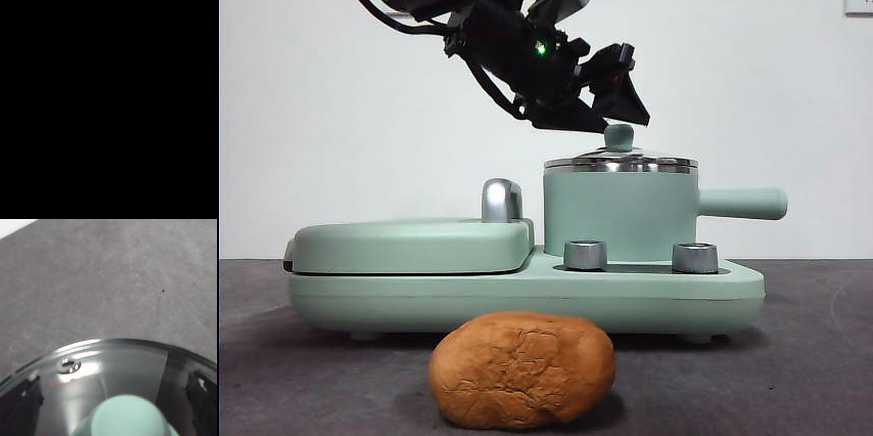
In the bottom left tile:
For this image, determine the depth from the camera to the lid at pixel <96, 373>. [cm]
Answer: 19.8
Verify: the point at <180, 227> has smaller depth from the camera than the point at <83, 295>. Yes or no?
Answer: No.
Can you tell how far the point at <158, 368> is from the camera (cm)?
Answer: 19.6
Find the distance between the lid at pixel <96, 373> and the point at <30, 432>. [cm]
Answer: 8.8
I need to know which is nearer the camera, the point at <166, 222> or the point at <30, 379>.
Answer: point at <30, 379>
